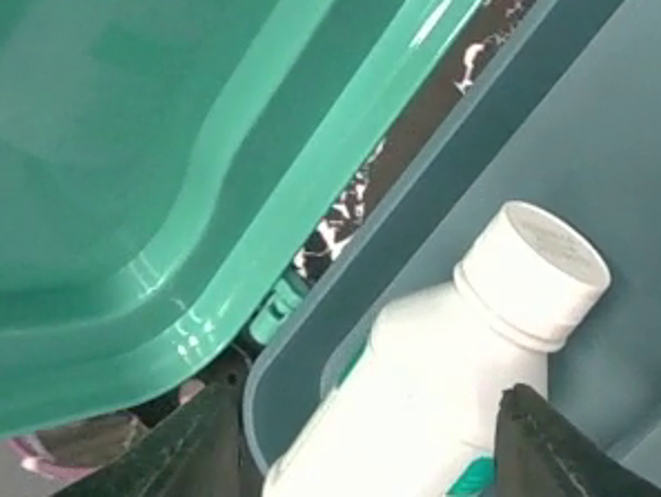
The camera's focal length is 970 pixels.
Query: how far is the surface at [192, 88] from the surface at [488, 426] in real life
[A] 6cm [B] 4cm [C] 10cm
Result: C
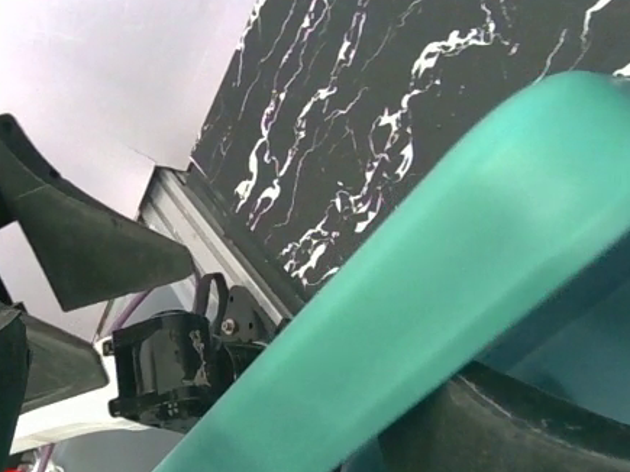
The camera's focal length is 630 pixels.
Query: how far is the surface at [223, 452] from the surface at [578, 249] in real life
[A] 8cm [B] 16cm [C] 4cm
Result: A
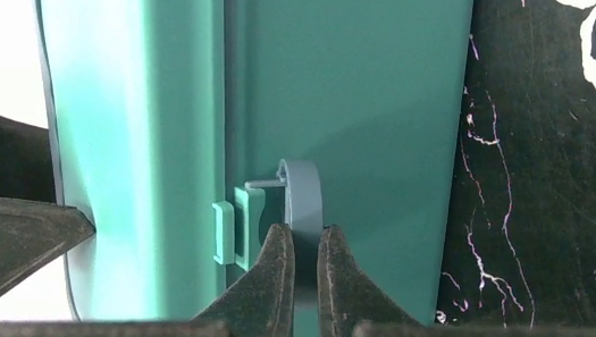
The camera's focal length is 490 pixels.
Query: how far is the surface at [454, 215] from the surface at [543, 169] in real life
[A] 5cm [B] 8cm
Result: A
